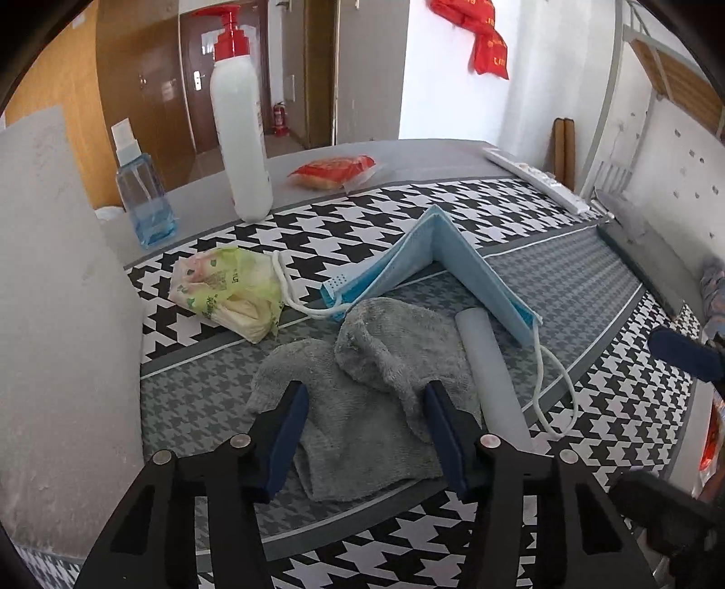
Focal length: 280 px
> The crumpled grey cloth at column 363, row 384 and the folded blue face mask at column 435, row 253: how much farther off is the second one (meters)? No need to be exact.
0.06 metres
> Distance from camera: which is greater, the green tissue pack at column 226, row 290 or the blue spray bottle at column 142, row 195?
the blue spray bottle
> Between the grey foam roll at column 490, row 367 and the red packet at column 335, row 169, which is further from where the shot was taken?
the red packet
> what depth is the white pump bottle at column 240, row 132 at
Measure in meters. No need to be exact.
0.16 metres
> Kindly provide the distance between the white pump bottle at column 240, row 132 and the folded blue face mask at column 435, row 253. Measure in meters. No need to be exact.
0.17 metres
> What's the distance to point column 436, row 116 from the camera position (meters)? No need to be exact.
1.07 metres
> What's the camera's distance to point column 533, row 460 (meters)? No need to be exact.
0.06 metres
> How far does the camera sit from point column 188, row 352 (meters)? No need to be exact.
0.14 metres
